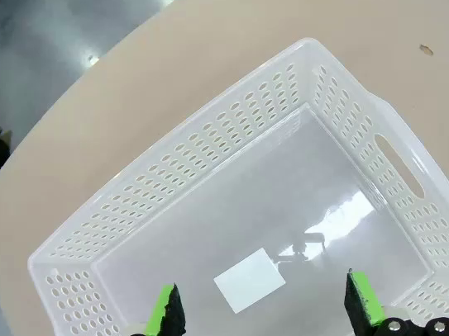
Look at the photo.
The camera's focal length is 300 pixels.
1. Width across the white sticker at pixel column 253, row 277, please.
0.034 m
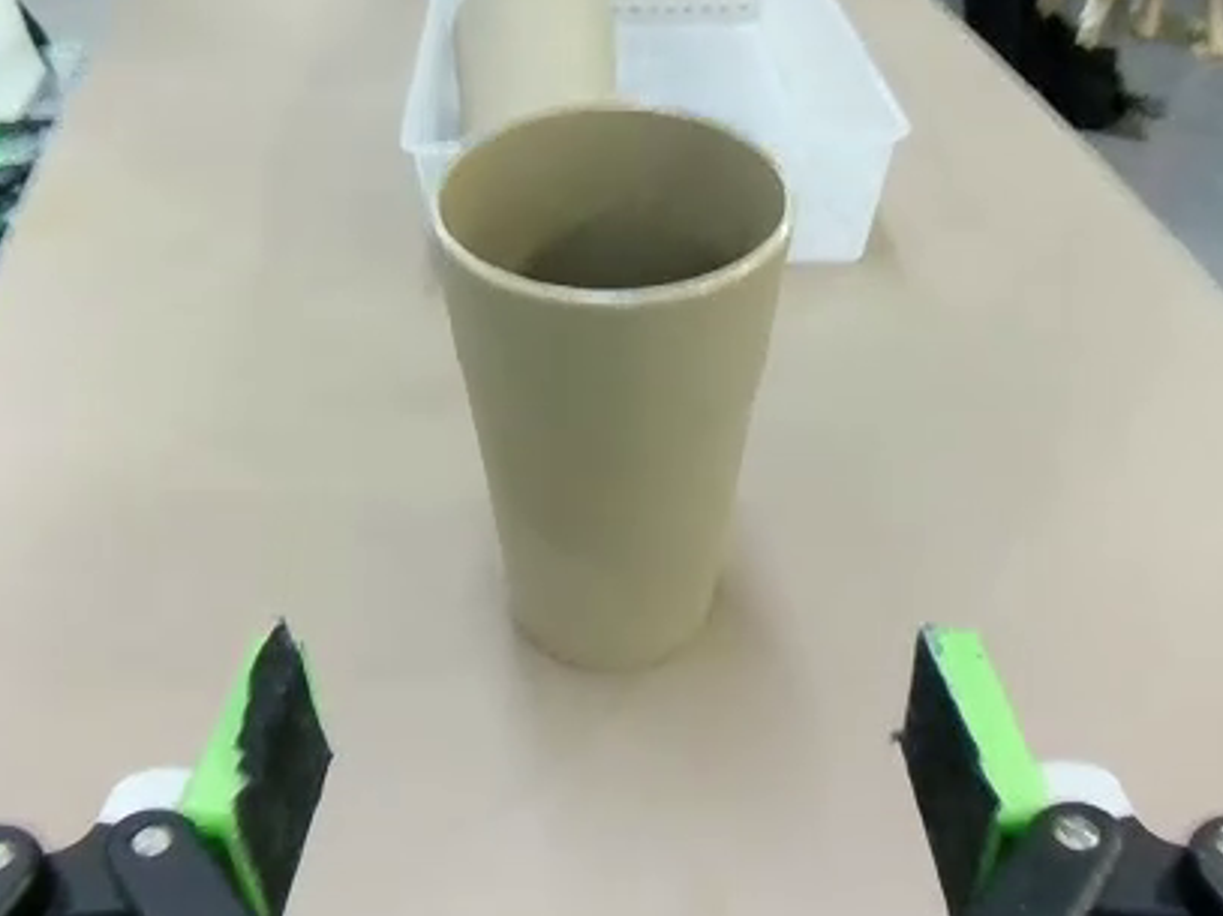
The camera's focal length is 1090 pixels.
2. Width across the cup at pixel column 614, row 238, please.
0.072 m
